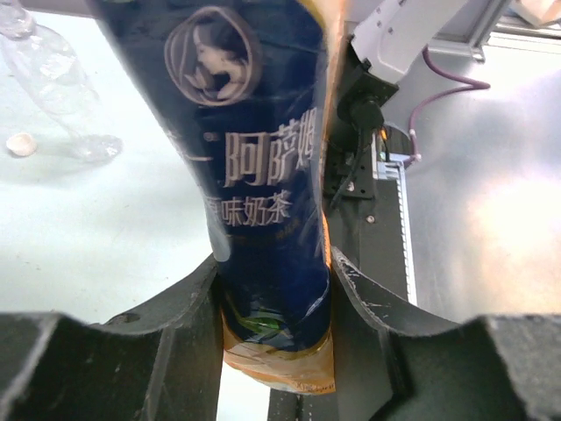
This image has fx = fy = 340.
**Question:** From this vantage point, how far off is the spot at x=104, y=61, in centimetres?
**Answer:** around 57.4 centimetres

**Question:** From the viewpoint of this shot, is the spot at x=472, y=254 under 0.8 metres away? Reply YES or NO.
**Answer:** YES

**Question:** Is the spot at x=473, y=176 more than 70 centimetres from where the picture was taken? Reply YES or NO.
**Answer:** NO

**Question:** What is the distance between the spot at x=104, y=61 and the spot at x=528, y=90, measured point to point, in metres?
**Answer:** around 0.744 metres

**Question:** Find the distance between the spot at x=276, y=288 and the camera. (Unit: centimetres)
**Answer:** around 10.5 centimetres

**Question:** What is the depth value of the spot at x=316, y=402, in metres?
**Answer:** around 0.347 metres

